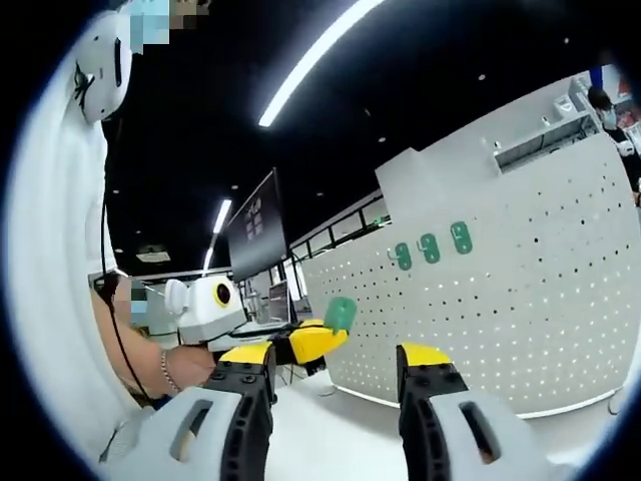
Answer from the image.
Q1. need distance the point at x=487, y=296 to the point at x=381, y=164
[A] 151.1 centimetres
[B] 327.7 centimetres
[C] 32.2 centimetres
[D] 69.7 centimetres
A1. [B] 327.7 centimetres

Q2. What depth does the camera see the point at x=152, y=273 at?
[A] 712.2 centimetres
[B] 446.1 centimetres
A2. [B] 446.1 centimetres

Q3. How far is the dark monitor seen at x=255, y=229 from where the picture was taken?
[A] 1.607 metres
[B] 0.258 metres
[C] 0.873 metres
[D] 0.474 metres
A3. [C] 0.873 metres

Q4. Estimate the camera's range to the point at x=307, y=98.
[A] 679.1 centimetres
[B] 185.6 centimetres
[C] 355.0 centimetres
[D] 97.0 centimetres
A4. [B] 185.6 centimetres

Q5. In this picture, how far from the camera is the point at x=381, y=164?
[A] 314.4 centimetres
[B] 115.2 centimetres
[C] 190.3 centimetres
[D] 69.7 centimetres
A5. [A] 314.4 centimetres

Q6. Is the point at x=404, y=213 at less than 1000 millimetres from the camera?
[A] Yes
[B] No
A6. [B] No

